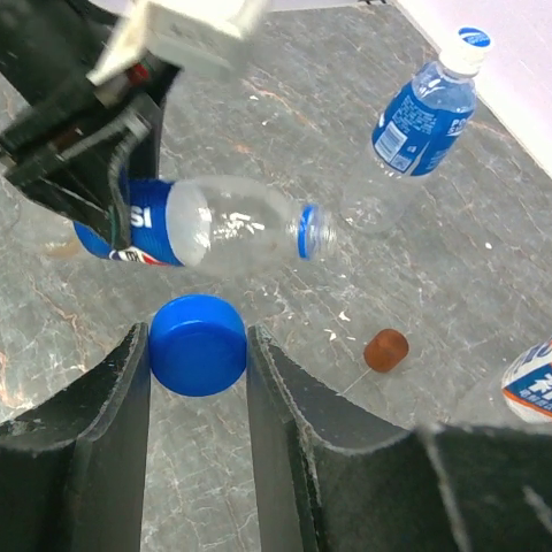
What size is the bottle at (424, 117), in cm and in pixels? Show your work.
Physical size ≈ 21.0 cm
Edge pixels: (350, 224), (484, 32)
Apparent size = √((484 - 350)² + (224 - 32)²) = 234 px
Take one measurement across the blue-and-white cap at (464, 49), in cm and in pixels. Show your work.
Physical size ≈ 2.8 cm
Edge pixels: (449, 41), (484, 60)
Apparent size = √((484 - 449)² + (60 - 41)²) = 40 px
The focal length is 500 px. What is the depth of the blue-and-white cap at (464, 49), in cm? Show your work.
Distance = focal length · physical size / apparent size = 500 · 2.8 / 40 = 35.0 cm
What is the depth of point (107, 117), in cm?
23.4
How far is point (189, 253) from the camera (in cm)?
30.1
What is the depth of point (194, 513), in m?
0.077
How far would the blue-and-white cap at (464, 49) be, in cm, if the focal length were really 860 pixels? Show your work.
Distance = focal length · physical size / apparent size = 860 · 2.8 / 40 = 60.2 cm
